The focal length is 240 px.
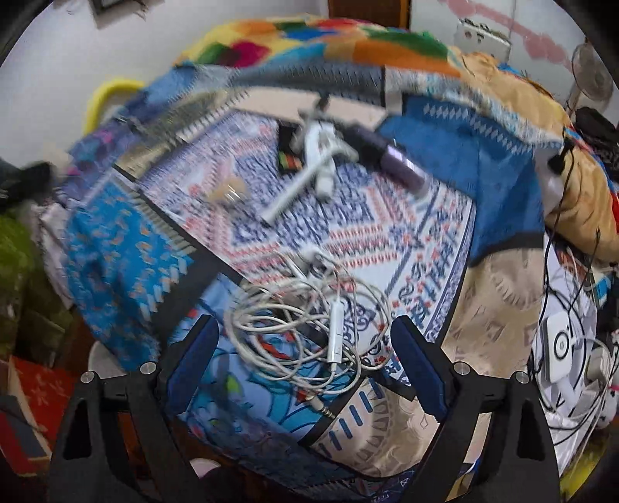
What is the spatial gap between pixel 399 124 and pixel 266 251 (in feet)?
0.652

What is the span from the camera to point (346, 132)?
189mm

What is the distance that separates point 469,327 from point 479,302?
2.1 cm

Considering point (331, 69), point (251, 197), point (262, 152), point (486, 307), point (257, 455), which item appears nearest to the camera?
point (257, 455)

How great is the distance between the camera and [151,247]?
17.5cm

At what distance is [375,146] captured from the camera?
173 millimetres

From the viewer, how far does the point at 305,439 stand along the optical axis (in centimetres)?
10.6

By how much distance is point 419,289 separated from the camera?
13.8 cm

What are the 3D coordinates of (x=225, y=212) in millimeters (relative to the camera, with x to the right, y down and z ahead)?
(-61, -35, 181)

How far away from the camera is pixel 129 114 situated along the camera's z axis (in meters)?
0.343

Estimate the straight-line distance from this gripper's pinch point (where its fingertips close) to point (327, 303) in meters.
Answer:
0.019

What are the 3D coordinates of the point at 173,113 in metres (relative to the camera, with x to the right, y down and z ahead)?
(-0.220, -0.244, 0.309)

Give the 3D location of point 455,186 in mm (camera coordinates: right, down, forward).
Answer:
(135, -62, 172)

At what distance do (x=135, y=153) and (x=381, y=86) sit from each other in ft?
1.237

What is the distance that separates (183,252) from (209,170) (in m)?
0.089

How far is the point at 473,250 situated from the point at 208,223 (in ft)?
0.679

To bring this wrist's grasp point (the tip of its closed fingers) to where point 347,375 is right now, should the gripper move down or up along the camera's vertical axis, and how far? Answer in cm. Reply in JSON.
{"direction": "down", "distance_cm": 3.0}

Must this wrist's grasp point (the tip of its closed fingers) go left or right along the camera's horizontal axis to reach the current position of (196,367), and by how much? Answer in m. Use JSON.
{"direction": "left", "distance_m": 0.044}

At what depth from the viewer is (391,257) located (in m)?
0.150

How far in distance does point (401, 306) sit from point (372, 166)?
12.0cm

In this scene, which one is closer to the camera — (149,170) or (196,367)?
(196,367)

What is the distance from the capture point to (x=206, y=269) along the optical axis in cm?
16.0

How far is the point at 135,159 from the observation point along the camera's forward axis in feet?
0.834

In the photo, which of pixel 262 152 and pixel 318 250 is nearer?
pixel 318 250

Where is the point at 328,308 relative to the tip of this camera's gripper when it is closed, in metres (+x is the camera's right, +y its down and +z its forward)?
(0.014, -0.006, 0.008)

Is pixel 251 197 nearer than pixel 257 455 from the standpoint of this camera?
No

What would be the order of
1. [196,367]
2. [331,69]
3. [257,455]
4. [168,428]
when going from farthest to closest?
[331,69] > [257,455] > [196,367] > [168,428]
